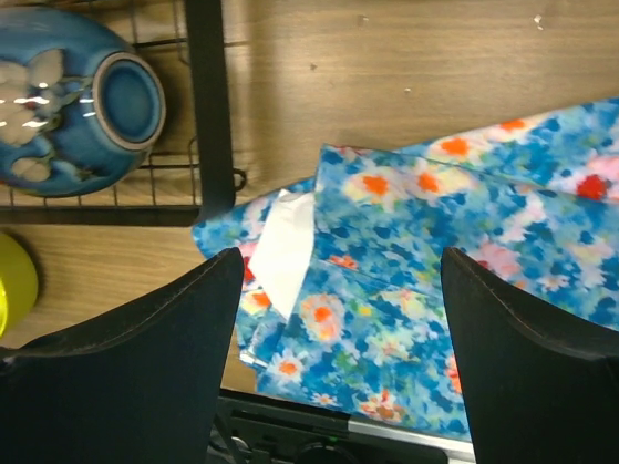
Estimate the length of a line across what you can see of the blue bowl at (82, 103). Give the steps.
Real size ≈ 10.8 cm
Edge pixels: (82, 17), (82, 193)
Apparent size = 193 - 17 = 176 px
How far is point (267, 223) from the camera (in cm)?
32.6
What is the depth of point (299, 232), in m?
0.324
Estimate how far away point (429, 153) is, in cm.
30.5
